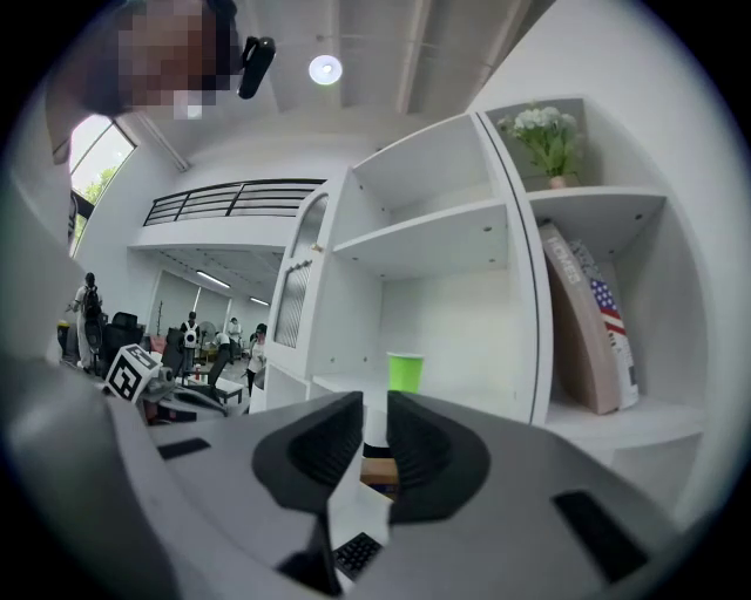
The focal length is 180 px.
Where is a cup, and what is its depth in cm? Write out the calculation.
Pixel: (406, 372)
Edge pixels: (388, 371), (421, 374)
Apparent size = sqrt((421 - 388)^2 + (374 - 371)^2) = 33 px
True size ≈ 5.9 cm
Depth = focal length * true size / apparent size = 180 * 5.9 / 33 = 32.2 cm
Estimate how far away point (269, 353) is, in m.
0.518
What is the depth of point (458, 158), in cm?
41.3
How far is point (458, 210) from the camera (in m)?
0.255
